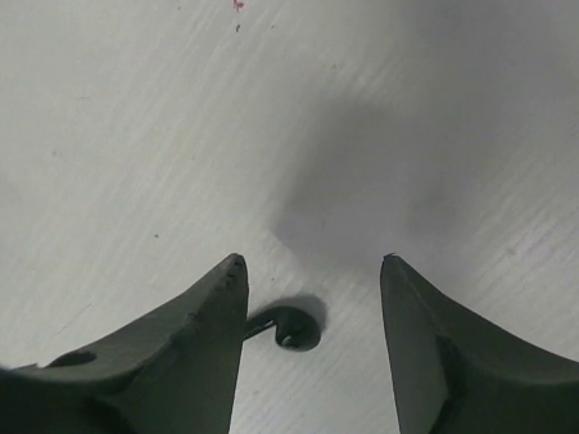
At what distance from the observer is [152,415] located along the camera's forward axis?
0.217 ft

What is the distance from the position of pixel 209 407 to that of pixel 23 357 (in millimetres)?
150

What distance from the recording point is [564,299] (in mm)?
152

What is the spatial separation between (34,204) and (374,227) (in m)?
0.13

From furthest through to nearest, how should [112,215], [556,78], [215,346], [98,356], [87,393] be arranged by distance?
1. [112,215]
2. [556,78]
3. [215,346]
4. [98,356]
5. [87,393]

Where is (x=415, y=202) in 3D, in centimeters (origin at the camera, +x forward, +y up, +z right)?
(15.5, 0.5, 4.0)

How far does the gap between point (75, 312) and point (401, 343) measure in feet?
0.46

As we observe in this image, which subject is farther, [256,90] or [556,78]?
[256,90]

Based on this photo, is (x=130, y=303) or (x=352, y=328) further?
(x=130, y=303)

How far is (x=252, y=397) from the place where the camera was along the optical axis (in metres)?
0.19

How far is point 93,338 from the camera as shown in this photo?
20.2cm

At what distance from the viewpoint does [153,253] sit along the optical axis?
0.18 metres

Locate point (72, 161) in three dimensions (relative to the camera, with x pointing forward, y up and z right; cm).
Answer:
(18.3, 2.0, -7.7)

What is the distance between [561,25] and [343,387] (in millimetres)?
136

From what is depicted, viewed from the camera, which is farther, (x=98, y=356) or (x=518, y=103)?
(x=518, y=103)

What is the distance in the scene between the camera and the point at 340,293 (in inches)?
6.70

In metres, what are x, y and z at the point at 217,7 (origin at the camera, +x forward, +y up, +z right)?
(0.155, 0.065, -0.022)

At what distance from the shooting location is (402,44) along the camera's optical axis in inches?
5.65

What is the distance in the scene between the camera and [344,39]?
14.7cm

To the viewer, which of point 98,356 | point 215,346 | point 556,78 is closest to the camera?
point 98,356

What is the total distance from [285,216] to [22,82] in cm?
10.5

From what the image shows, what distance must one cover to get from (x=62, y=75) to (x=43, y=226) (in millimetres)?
58

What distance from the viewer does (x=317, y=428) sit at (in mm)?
188
